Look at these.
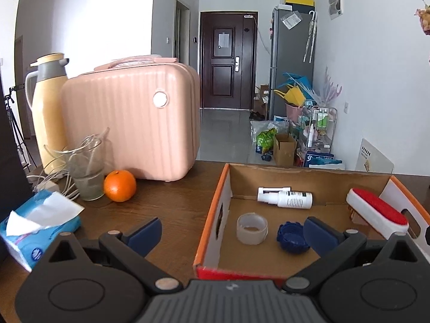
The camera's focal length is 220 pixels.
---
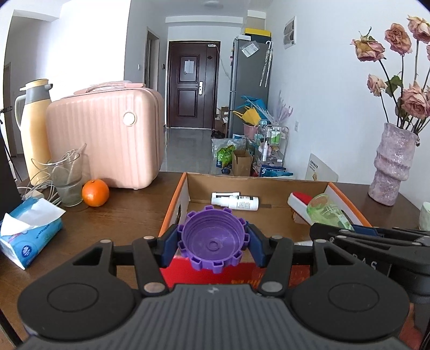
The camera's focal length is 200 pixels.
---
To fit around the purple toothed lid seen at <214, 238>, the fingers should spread 0.05 metres.
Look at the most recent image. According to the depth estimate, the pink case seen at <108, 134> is 0.39 metres from the camera.
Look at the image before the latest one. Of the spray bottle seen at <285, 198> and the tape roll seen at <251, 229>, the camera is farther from the spray bottle.
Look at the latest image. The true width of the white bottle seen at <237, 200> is 0.04 metres.
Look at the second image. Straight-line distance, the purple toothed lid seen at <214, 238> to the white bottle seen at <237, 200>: 0.26 metres.
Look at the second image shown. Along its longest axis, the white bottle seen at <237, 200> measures 0.10 metres.
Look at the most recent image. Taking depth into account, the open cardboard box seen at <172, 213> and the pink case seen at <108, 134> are 0.25 metres apart.
